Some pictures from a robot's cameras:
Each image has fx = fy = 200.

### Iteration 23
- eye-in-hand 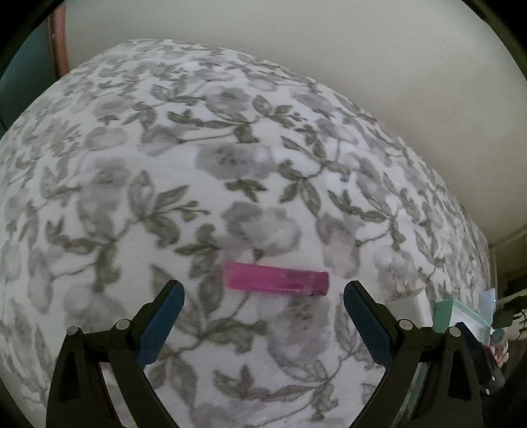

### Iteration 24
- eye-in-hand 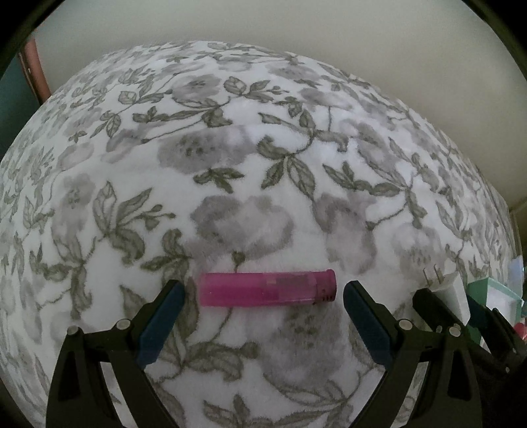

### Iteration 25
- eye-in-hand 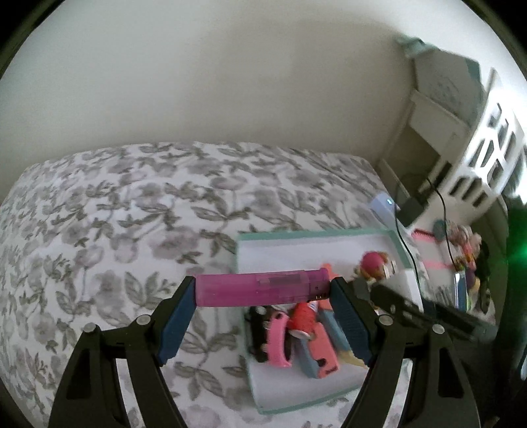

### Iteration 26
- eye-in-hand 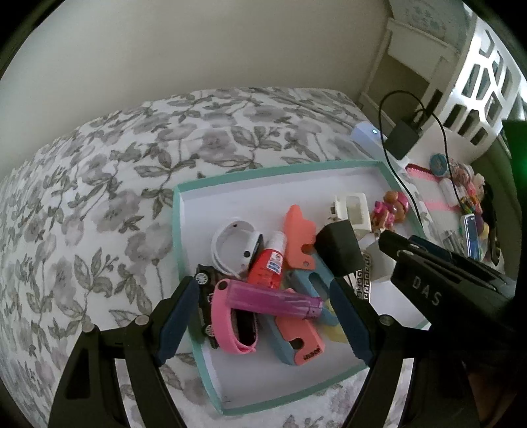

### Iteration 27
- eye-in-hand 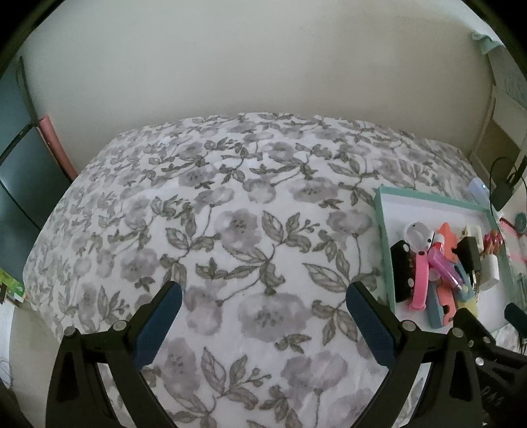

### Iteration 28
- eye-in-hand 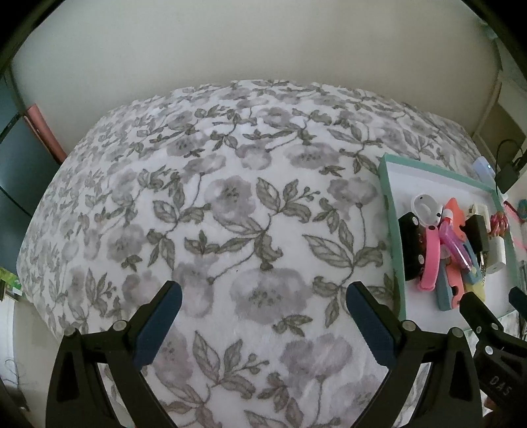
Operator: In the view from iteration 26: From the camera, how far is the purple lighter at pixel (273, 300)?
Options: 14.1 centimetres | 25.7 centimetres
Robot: 14.1 centimetres
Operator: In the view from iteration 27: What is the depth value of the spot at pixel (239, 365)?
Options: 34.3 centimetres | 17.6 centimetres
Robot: 17.6 centimetres
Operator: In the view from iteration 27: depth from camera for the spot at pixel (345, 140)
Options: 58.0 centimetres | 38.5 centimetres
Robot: 38.5 centimetres
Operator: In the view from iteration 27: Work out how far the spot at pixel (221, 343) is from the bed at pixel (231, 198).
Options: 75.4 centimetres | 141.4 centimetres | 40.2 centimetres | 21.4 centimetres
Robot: 21.4 centimetres
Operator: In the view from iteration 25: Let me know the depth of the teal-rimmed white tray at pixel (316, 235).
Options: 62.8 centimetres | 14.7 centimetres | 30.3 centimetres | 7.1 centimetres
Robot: 30.3 centimetres
